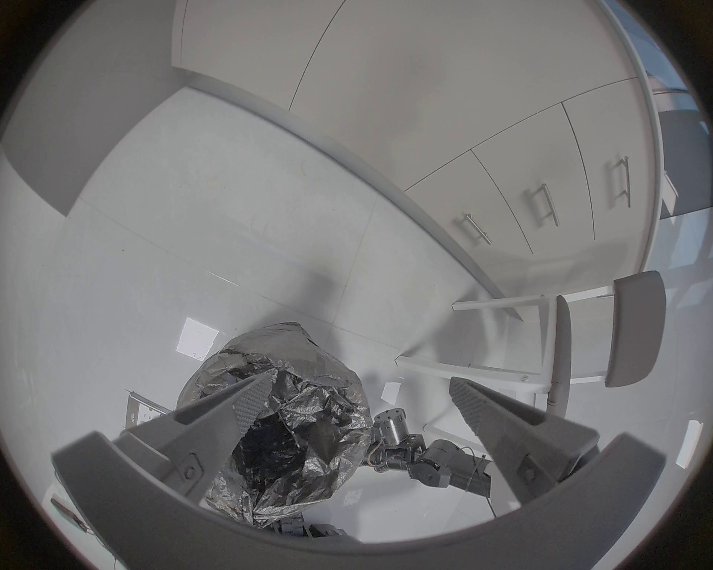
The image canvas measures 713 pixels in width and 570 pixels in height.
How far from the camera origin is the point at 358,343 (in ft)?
1.681

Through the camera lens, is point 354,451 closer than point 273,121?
Yes

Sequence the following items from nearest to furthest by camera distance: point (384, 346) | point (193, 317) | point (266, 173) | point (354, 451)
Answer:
1. point (354, 451)
2. point (193, 317)
3. point (266, 173)
4. point (384, 346)

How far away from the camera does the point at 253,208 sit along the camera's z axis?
1.328 ft

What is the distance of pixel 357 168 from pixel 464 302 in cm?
63.8

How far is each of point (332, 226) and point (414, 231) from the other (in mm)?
328

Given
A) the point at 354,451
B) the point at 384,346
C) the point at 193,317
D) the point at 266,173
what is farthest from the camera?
the point at 384,346

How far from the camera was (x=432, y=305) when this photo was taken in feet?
2.262

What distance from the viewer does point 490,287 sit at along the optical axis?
913 mm

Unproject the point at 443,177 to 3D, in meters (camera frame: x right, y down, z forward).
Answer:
(0.220, -0.275, 0.425)

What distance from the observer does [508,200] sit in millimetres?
398

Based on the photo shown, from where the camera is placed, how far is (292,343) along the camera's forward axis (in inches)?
7.96

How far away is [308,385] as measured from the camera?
21.2cm

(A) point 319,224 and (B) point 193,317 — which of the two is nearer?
(B) point 193,317

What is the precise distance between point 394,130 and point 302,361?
1.558 ft

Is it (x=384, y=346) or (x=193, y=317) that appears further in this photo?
(x=384, y=346)

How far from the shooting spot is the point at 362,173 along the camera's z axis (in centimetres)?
56.2

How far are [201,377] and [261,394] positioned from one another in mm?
111

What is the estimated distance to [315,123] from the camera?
1.250ft

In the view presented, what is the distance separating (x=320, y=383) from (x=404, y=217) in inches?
24.90

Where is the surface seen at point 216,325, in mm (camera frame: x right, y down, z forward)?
(-289, 82, 342)

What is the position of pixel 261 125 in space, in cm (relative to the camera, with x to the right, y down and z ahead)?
(-27.3, -46.5, 42.3)

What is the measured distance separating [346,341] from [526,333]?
4.214ft
